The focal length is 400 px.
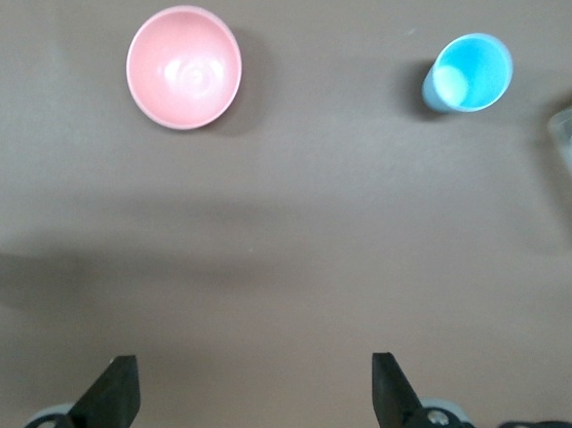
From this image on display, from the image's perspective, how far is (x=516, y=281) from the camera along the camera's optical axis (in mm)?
508

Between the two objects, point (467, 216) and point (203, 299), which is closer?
point (467, 216)

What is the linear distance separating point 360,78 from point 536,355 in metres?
0.425

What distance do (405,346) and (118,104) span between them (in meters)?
0.496

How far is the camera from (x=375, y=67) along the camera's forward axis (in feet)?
1.608

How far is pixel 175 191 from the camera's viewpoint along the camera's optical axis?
52.5 centimetres

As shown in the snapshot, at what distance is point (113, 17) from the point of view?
505mm

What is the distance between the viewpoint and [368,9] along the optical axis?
483 mm

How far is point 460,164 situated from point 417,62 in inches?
5.42

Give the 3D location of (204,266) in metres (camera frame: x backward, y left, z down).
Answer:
(-0.534, 0.109, 0.070)

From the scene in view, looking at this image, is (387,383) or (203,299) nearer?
(387,383)

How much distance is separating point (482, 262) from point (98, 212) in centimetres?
51.1

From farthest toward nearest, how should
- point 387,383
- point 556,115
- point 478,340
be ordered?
point 478,340
point 556,115
point 387,383

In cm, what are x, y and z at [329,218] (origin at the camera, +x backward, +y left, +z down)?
(-51.5, -5.6, 0.5)

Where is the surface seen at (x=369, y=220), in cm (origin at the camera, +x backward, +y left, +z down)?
(-51.2, -10.7, 0.8)

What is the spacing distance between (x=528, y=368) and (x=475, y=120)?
1.089ft

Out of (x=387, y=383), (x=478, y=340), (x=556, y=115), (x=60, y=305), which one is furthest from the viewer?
(x=60, y=305)

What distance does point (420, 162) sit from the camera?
499mm

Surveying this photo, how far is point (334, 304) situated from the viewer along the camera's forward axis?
1.730 feet

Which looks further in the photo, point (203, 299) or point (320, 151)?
point (203, 299)

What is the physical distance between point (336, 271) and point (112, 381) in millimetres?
414

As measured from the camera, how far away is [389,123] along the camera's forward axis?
0.497 m

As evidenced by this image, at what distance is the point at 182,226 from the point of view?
0.530 metres
